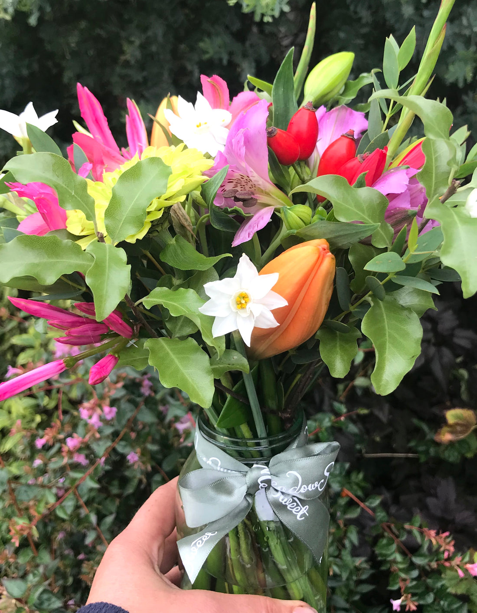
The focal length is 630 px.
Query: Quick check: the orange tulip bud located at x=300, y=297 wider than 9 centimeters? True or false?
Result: False.
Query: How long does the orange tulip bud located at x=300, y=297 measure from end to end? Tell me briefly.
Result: The longest visible dimension of the orange tulip bud located at x=300, y=297 is 6.6 centimeters.
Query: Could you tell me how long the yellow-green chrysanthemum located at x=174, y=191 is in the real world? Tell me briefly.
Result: From one end to the other, the yellow-green chrysanthemum located at x=174, y=191 is roughly 8.3 centimeters.
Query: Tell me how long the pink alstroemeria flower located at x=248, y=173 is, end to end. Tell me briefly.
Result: Tip to tip, the pink alstroemeria flower located at x=248, y=173 measures about 6.9 centimeters.
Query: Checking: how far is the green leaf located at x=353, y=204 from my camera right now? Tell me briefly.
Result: The green leaf located at x=353, y=204 is at a depth of 30.6 centimeters.
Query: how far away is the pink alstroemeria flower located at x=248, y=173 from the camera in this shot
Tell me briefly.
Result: The pink alstroemeria flower located at x=248, y=173 has a depth from the camera of 34.4 centimeters.
